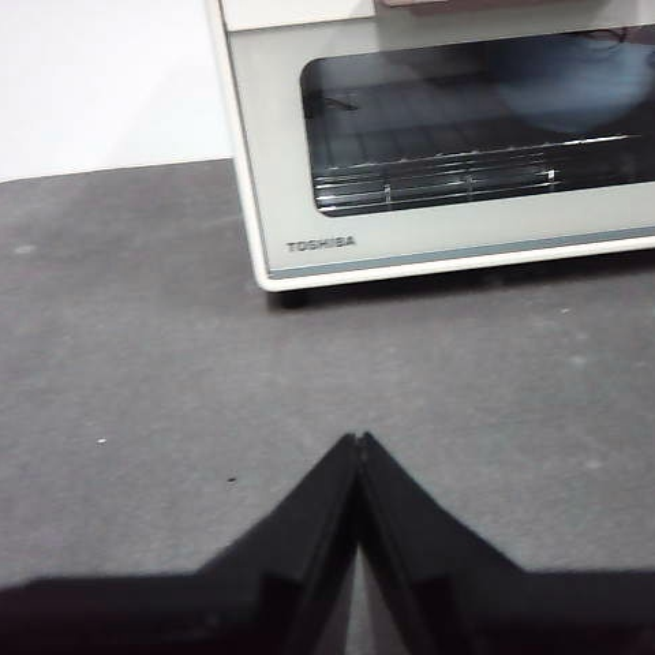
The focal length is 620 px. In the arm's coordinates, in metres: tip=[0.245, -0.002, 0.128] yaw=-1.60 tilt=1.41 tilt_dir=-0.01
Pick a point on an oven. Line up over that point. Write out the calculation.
Oven: at (448, 135)
Going straight down, the gripper lands: below the image
Gap right in the image ≈ 0.050 m
Gap up in the image ≈ 0.265 m
Image right, in the arm's axes = (cos(yaw), sin(yaw)) = (cos(-1.60), sin(-1.60)) = (-0.029, -1.000)
Image up, in the arm's axes = (-sin(yaw), cos(yaw)) = (1.000, -0.029)
Move = gap right × image right + gap up × image up = 0.050 × (-0.029, -1.000) + 0.265 × (1.000, -0.029) = (0.264, -0.058) m
Goal = tip + move = (0.245, -0.002) + (0.264, -0.058) = (0.509, -0.060) m
Distance to move = √(0.264² + (-0.058)²) = 0.270 m
Already lined up (within 0.02 m)? 0.270 ≥ 0.02, so no
